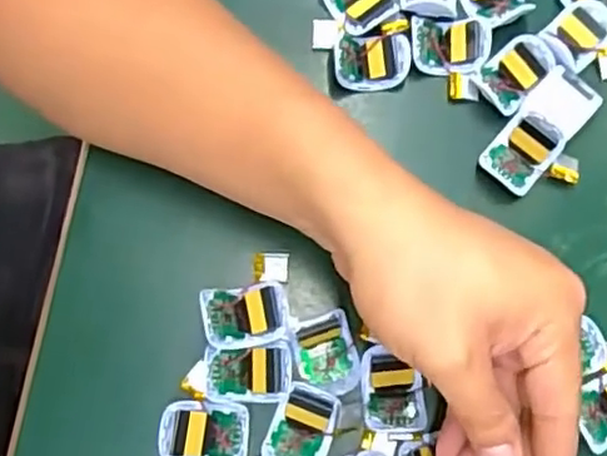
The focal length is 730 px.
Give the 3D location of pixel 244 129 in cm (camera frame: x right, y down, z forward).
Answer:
(-2.4, -4.0, 29.9)

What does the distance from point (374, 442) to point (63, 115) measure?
222mm

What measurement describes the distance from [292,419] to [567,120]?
8.14 inches

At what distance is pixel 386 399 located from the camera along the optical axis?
362 mm

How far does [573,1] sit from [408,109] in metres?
0.107

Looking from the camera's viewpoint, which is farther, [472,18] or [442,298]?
[472,18]

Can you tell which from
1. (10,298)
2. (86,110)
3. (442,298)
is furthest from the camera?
(10,298)

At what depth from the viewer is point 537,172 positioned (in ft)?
1.261

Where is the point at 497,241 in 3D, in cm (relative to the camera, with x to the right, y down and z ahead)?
(7.5, 0.5, 28.1)

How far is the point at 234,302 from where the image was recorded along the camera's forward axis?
1.205 feet

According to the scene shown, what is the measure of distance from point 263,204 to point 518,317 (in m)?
0.121

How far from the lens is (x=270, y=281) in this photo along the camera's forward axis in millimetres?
372

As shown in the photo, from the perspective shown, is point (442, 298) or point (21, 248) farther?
point (21, 248)

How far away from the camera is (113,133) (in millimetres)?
353

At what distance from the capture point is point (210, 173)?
333 mm

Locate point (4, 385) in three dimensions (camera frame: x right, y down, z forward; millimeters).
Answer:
(-206, 108, 506)

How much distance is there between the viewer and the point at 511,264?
273mm

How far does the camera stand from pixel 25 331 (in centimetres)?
50.6

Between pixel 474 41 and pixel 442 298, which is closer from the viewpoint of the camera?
pixel 442 298

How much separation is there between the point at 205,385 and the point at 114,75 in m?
0.151

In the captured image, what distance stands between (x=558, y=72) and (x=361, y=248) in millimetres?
177

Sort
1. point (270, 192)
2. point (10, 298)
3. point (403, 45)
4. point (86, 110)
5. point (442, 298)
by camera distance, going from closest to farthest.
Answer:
point (442, 298), point (270, 192), point (86, 110), point (403, 45), point (10, 298)

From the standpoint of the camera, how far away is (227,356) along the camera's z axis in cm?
35.9
